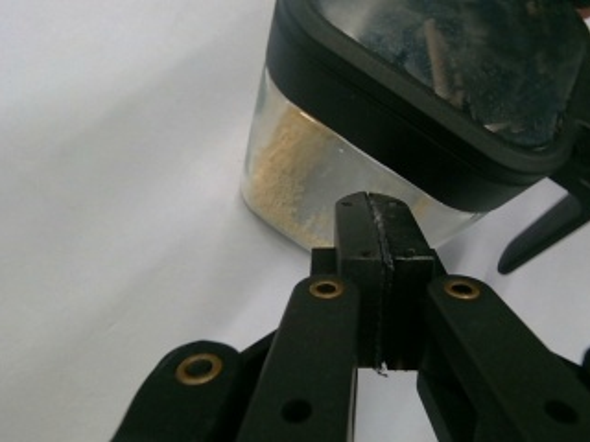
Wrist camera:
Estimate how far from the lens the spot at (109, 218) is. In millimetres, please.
146 millimetres
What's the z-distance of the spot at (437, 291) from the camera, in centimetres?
7.0 centimetres
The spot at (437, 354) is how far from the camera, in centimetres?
7.3 centimetres
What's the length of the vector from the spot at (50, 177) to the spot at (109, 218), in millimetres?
25 millimetres
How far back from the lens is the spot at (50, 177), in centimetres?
14.7 centimetres
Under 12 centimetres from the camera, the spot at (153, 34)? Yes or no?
no
